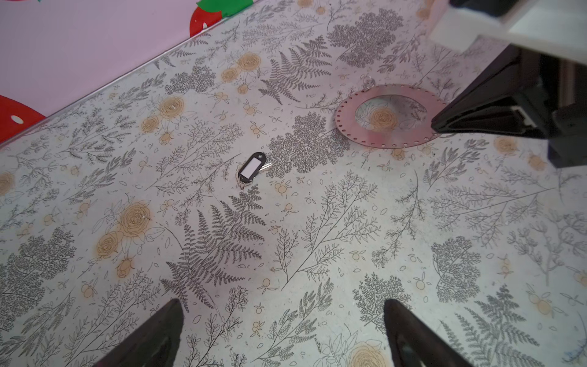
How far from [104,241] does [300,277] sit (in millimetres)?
252

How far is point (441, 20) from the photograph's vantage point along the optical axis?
11.8 centimetres

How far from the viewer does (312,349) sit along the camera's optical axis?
0.694 feet

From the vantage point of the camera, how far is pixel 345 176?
10.74 inches

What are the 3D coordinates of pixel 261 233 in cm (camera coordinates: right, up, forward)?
(-2.9, -4.7, 25.4)

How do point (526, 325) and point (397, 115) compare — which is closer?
point (526, 325)

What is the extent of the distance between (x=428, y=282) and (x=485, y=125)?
0.515 feet

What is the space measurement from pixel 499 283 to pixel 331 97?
298 mm

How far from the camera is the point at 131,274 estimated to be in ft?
0.805

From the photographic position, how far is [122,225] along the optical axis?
0.873 ft

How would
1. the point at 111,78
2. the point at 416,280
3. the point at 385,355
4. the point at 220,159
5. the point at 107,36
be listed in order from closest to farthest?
the point at 385,355 → the point at 416,280 → the point at 220,159 → the point at 107,36 → the point at 111,78

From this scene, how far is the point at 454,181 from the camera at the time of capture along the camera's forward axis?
0.263m

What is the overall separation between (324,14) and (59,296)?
1.854 feet

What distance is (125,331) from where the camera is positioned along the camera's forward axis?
226 millimetres

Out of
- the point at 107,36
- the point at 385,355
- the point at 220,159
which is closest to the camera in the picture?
the point at 385,355

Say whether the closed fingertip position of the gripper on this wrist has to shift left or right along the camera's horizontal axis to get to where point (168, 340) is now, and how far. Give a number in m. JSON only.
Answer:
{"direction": "left", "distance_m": 0.045}

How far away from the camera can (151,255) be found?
0.252 metres

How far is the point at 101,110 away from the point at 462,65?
0.585 meters

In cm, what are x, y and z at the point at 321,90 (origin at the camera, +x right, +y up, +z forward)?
(5.8, 15.1, 32.4)

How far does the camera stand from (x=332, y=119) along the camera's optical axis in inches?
11.99

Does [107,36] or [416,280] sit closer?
[416,280]

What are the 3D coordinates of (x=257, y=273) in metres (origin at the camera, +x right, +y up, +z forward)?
(-0.031, -0.088, 0.238)

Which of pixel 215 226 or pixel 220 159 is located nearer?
pixel 215 226

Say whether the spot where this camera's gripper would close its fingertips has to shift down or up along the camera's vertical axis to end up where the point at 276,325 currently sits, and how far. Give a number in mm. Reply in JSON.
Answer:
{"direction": "down", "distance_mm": 82}

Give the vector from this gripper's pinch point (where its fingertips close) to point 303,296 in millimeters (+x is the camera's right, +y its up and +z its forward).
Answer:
(21, -57, 134)

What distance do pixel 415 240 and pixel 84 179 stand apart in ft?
1.472

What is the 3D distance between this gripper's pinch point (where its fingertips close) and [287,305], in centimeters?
14.7
